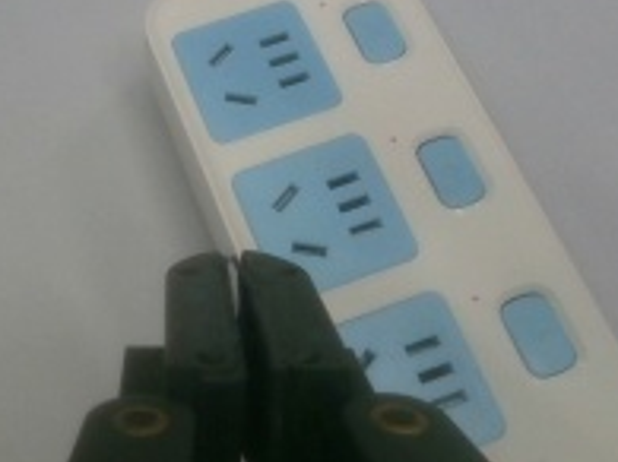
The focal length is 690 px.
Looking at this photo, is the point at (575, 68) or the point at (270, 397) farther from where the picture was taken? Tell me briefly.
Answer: The point at (575, 68) is further.
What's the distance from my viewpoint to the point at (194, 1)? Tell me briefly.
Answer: 181mm or so.
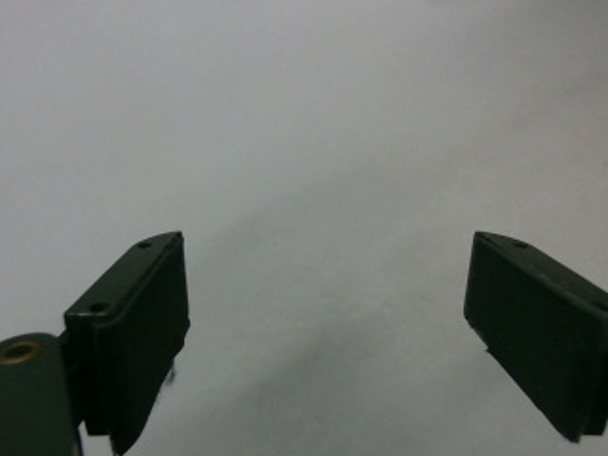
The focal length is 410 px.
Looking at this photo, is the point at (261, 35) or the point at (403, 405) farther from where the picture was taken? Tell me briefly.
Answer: The point at (261, 35) is further.
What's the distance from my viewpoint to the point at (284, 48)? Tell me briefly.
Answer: 226mm or so.
